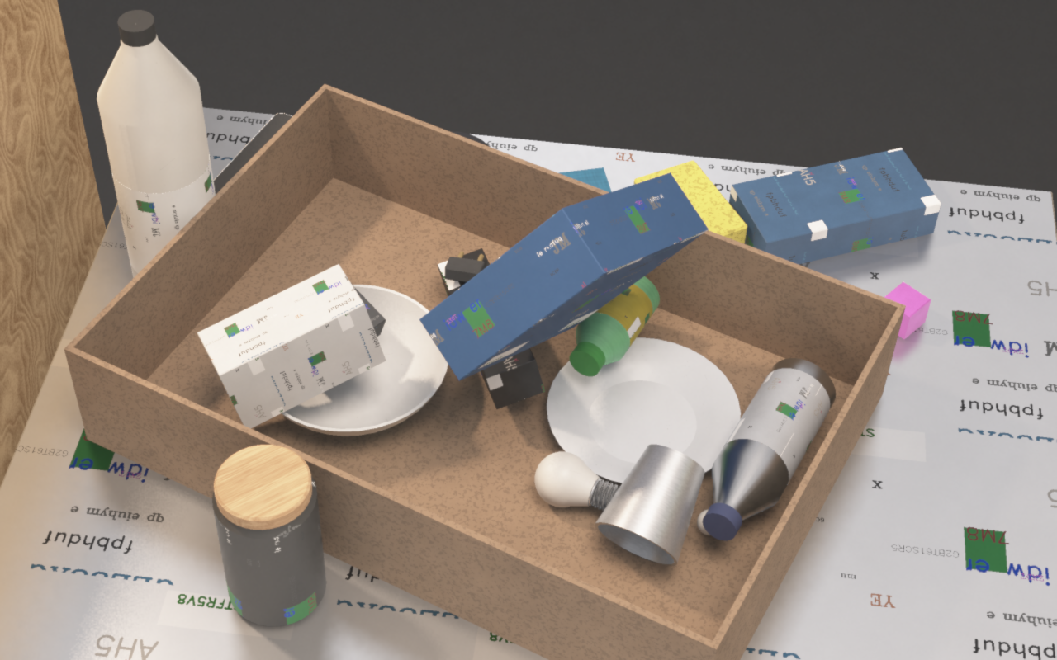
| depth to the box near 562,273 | 4.4 feet |
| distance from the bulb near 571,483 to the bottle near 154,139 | 1.5 feet |
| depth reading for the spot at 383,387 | 5.3 feet |
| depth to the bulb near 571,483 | 4.9 feet |
